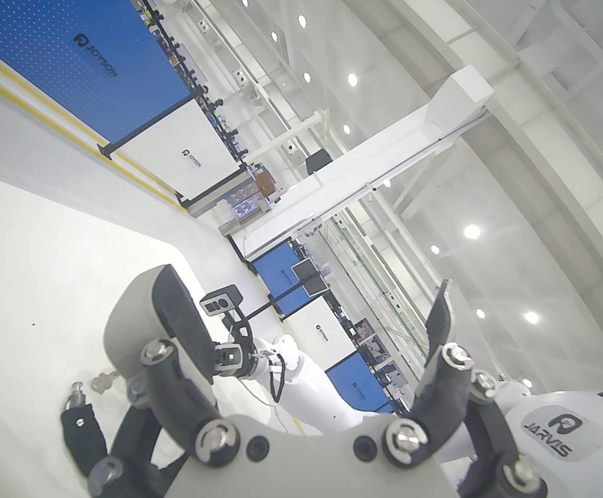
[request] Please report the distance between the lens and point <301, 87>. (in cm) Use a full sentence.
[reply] Point <301, 87> sits 639.8 cm from the camera.
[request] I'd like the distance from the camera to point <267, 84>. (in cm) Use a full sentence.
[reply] The camera sees point <267, 84> at a depth of 634.3 cm.
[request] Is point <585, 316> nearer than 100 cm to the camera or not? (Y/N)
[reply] N
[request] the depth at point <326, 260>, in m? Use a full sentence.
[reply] The distance from the camera to point <326, 260> is 5.738 m.
